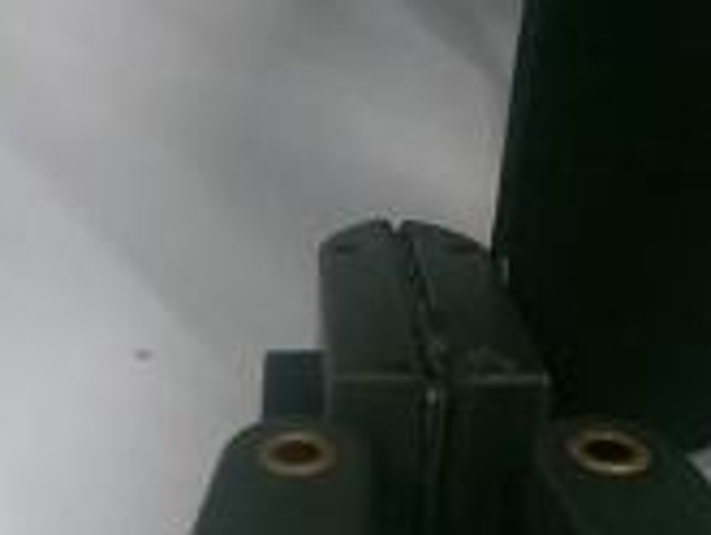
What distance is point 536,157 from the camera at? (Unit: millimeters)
approximately 94mm
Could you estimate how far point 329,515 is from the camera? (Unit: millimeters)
approximately 63mm
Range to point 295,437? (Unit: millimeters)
approximately 72mm
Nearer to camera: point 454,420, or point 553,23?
point 454,420
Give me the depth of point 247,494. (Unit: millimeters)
approximately 64mm
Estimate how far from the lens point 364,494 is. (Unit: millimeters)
approximately 65mm
